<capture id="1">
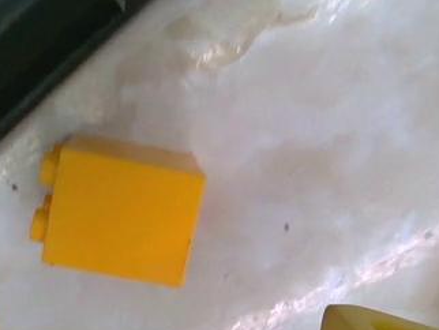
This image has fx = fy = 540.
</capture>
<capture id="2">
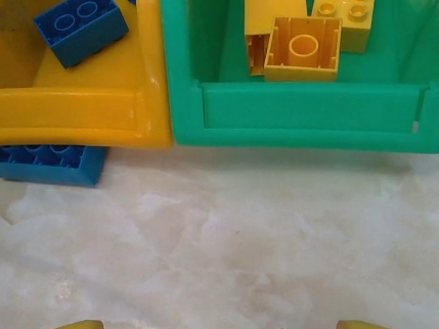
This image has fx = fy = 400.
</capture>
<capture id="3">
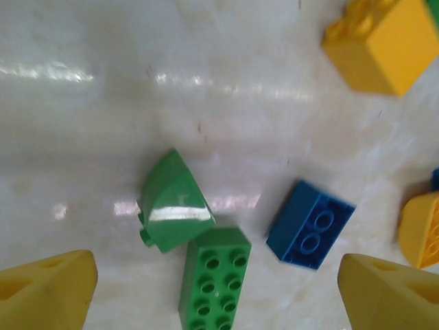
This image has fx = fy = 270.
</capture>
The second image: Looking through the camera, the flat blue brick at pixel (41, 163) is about 217 millimeters away.
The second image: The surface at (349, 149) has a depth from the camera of 178 millimeters.
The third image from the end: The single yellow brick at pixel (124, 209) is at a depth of 139 millimeters.
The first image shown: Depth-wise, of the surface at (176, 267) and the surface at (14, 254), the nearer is the surface at (176, 267).
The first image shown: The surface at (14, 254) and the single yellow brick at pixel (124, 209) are 54 millimeters apart.
